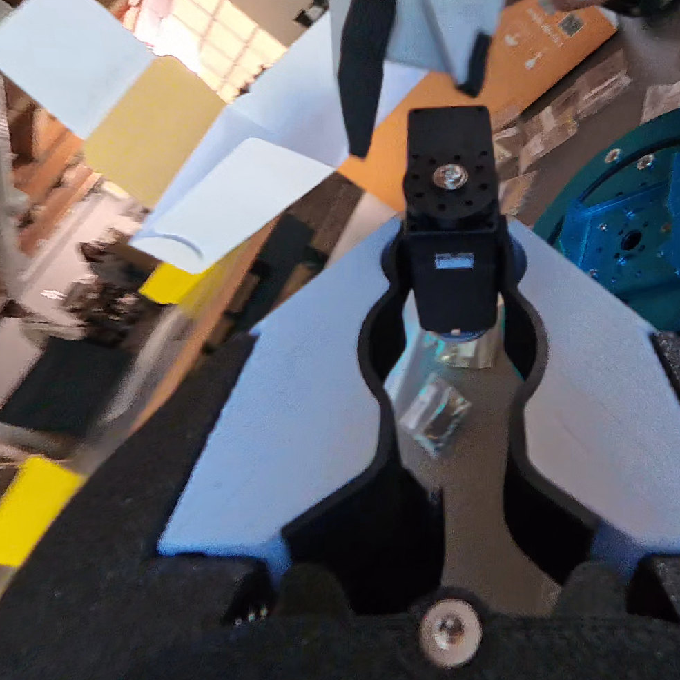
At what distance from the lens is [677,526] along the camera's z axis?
0.061 m

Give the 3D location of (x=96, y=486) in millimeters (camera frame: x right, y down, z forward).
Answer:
(-28, 17, 80)

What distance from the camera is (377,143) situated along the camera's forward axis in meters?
0.529

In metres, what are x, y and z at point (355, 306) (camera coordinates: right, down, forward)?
(0.004, -0.007, 0.101)

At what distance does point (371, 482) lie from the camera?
0.240ft

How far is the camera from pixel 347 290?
0.347ft

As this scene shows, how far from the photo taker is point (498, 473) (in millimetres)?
281

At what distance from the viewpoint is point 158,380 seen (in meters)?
1.315

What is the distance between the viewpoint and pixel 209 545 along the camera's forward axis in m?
0.071

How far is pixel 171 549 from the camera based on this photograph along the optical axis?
0.071m

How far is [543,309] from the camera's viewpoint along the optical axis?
0.311 feet
